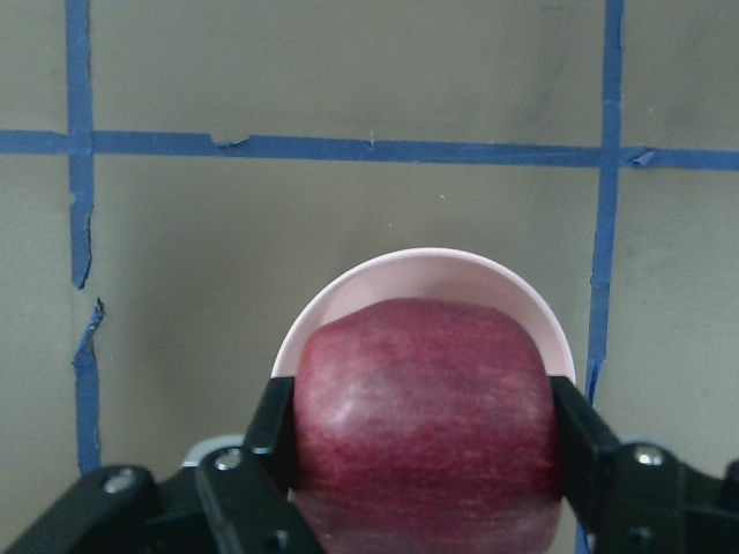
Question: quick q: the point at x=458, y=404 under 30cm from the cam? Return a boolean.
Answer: True

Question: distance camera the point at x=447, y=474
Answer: Around 12cm.

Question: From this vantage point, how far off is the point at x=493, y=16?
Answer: Around 25cm.

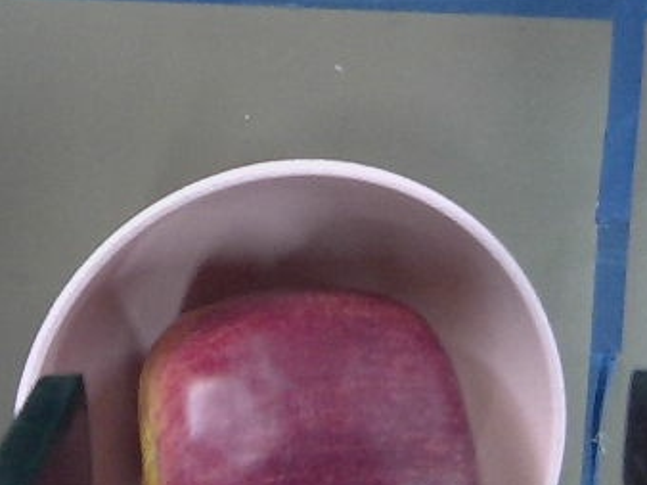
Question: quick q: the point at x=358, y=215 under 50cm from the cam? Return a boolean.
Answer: True

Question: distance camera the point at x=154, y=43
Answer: Around 23cm.

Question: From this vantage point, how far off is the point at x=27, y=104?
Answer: Around 22cm.

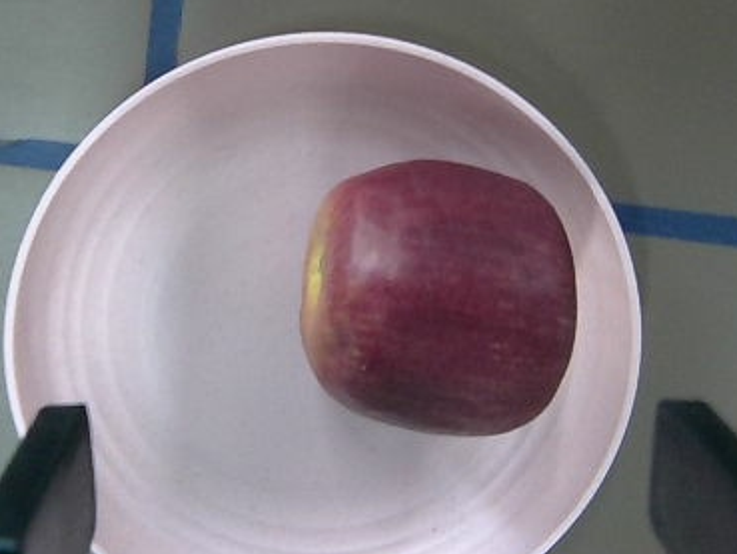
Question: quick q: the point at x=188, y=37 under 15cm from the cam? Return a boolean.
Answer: False

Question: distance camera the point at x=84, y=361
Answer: Around 30cm.

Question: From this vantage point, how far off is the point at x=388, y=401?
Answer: Around 25cm.

